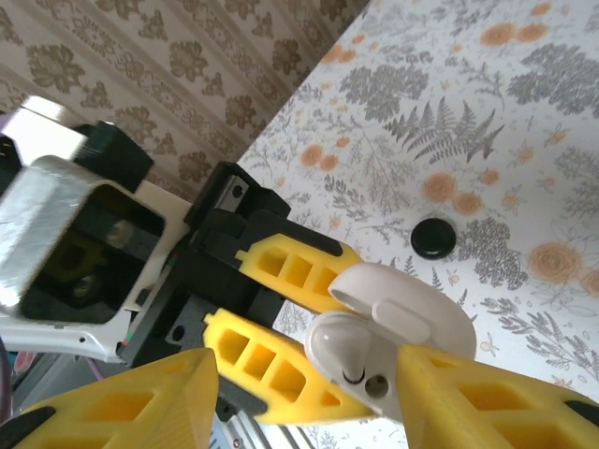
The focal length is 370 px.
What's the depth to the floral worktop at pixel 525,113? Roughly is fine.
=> 426 millimetres
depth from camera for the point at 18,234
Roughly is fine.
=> 90 millimetres
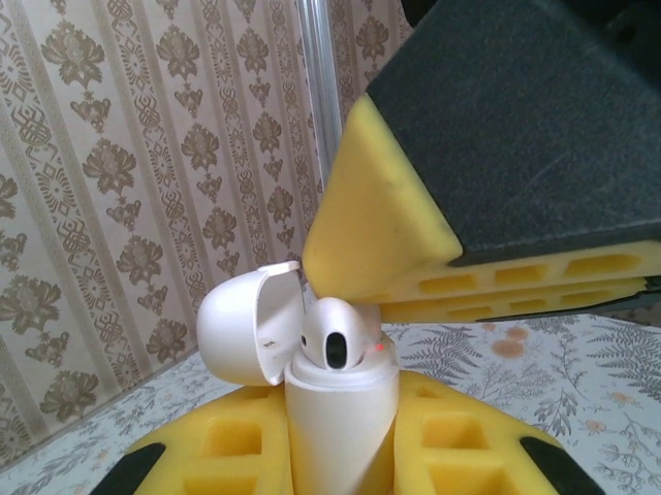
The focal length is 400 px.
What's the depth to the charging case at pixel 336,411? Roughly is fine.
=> 64 millimetres
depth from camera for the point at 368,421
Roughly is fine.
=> 65 millimetres
